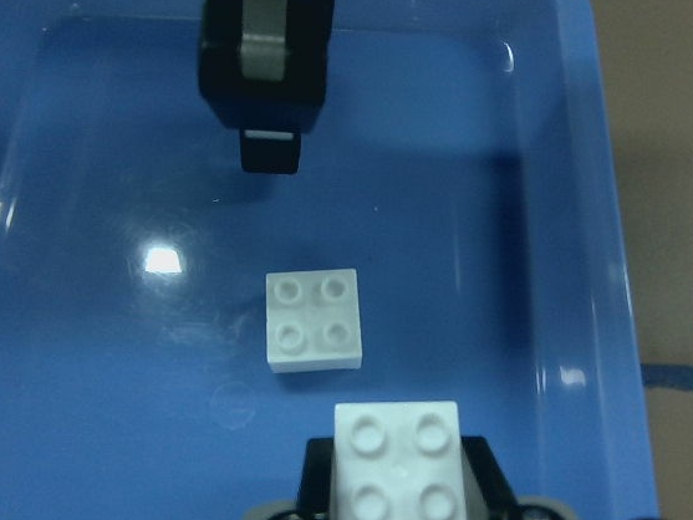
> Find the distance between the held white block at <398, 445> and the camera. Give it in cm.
14.6 cm
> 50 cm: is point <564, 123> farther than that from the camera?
no
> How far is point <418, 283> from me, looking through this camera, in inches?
8.8 in
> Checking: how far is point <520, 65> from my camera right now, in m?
0.255 m
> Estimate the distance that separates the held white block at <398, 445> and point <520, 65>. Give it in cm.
18.3 cm
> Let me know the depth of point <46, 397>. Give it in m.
0.208 m
